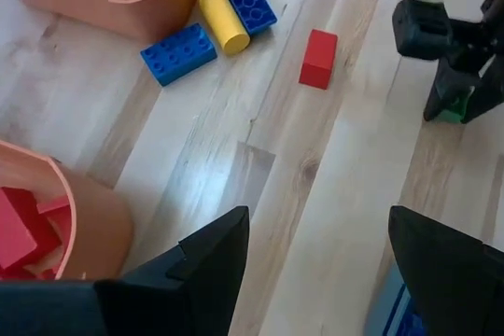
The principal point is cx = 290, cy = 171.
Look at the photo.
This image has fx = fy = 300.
[request] how far away is the yellow cylinder from the gripper's fingertips in x, y and z? use centimetres and camera axes x forward, y right, z down, measuring from the fingertips.
[reply] [17.8, -6.9, -15.1]
